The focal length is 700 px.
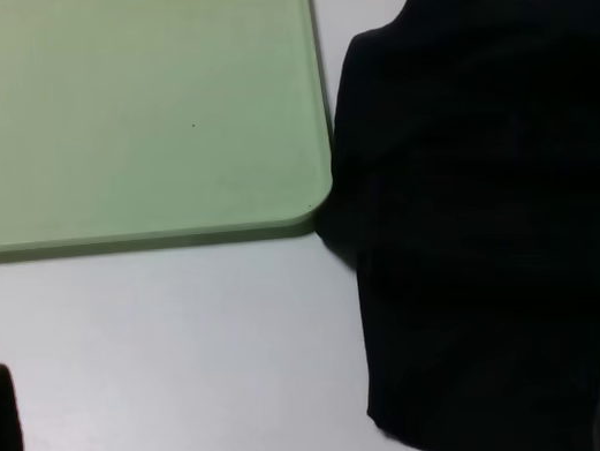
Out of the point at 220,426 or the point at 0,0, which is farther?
the point at 0,0

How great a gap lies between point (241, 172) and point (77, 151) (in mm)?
107

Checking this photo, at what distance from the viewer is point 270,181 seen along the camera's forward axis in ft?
1.40

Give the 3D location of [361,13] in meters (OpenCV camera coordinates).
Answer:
(0.043, -0.151, 0.504)

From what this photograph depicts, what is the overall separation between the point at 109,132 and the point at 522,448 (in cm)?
30.4

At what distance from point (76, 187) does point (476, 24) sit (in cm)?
27.6

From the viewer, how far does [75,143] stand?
446 millimetres

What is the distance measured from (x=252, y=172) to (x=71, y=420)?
6.92 inches

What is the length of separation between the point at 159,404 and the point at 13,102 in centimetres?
23.7

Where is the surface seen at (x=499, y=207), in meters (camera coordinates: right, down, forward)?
(0.113, -0.010, 0.403)

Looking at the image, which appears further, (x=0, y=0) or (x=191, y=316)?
(x=0, y=0)

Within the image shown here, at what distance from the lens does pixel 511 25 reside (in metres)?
0.46

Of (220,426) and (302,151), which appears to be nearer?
(220,426)

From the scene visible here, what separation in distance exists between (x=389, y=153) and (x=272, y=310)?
0.12 meters

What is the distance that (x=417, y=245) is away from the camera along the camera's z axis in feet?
1.21

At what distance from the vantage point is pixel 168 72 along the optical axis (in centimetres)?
47.7

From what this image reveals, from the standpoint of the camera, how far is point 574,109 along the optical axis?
0.43m

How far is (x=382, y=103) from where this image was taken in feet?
1.48

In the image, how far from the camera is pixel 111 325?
1.253 feet

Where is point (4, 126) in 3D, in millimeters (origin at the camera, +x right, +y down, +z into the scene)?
(-194, -65, 455)

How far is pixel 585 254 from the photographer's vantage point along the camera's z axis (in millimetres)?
380
